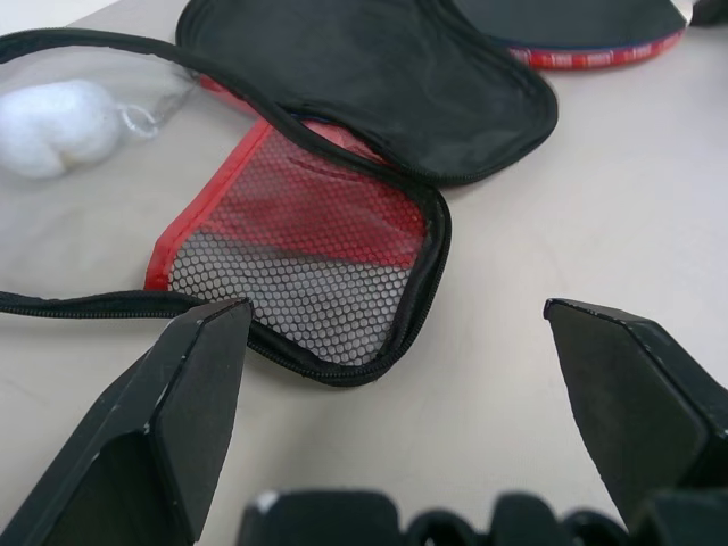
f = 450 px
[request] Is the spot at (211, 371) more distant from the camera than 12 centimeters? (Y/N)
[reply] N
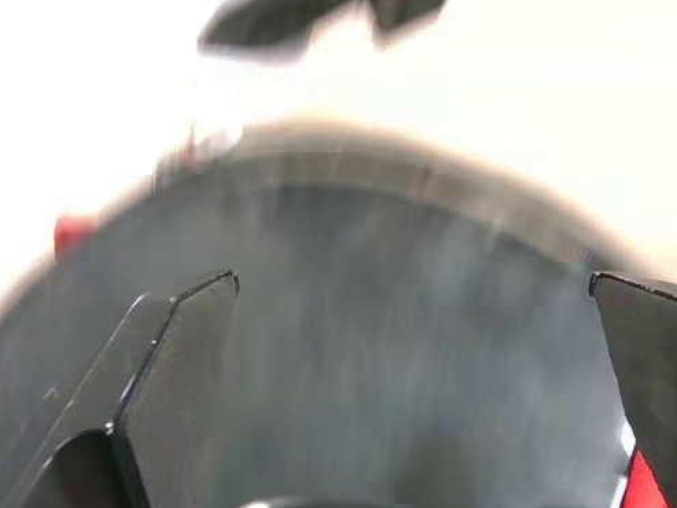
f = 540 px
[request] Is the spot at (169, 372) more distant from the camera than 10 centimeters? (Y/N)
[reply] N
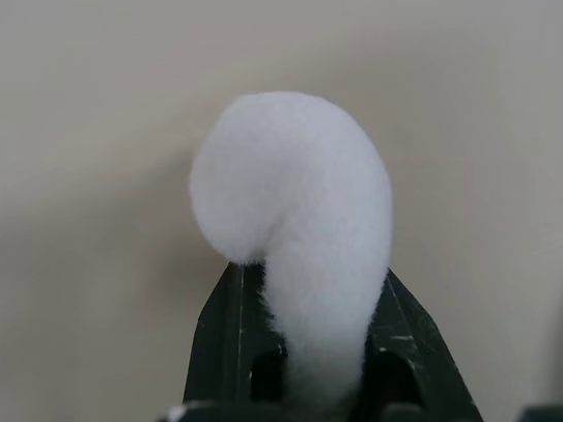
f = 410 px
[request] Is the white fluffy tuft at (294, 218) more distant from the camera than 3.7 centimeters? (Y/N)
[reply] Y
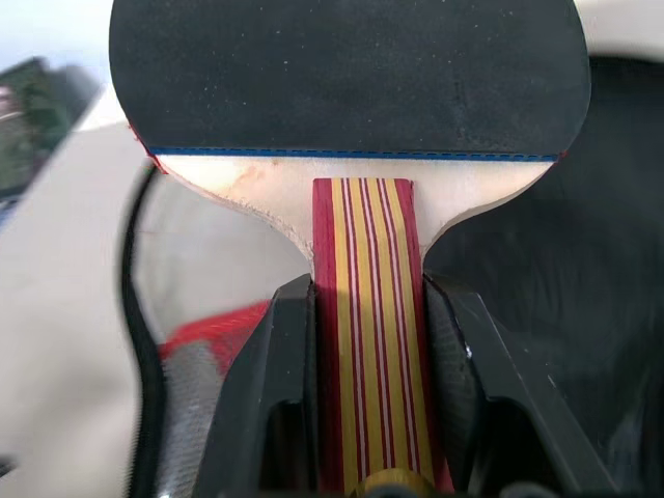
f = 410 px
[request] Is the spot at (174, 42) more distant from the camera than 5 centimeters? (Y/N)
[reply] Y
